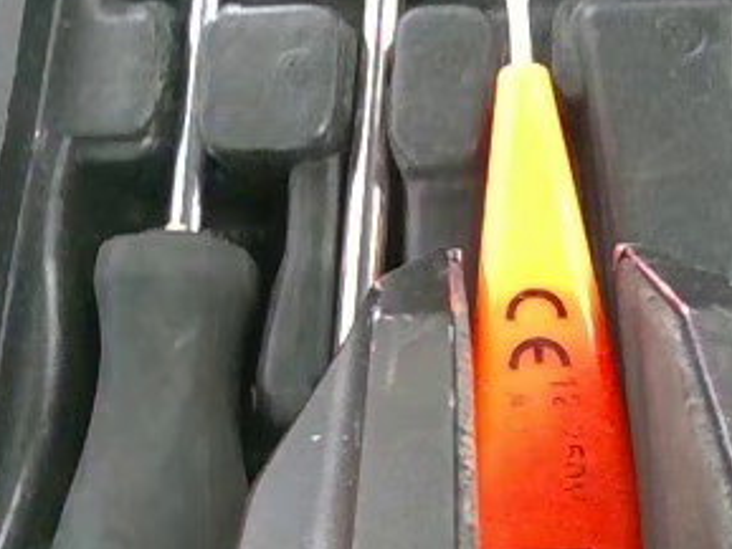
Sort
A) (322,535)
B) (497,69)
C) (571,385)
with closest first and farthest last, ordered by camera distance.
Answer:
(322,535) → (571,385) → (497,69)

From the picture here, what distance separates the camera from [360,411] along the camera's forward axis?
0.075 m

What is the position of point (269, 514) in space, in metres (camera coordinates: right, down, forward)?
(-0.006, 0.016, 0.067)

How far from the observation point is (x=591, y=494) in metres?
0.086

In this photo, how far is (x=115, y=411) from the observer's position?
111 mm

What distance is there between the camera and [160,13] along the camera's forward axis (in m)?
0.127

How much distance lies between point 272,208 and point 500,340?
0.039 metres

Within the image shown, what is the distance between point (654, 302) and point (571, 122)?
35mm

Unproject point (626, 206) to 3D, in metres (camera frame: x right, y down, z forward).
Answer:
(0.028, -0.007, 0.108)

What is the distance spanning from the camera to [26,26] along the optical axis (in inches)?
4.80

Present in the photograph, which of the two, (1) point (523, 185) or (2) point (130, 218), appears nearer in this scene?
(1) point (523, 185)

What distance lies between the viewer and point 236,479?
4.38 inches

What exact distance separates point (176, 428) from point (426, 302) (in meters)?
0.034

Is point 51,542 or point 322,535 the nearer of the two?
point 322,535

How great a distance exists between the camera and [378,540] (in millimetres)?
63

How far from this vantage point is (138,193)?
0.125 m

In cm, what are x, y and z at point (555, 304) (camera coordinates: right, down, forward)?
(1.8, 0.3, 9.7)

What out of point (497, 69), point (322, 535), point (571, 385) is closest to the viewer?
point (322, 535)

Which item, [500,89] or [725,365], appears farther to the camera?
[500,89]

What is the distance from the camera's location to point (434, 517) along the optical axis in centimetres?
6.3

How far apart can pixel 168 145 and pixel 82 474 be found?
40 millimetres

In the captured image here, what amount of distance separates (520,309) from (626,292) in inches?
0.41
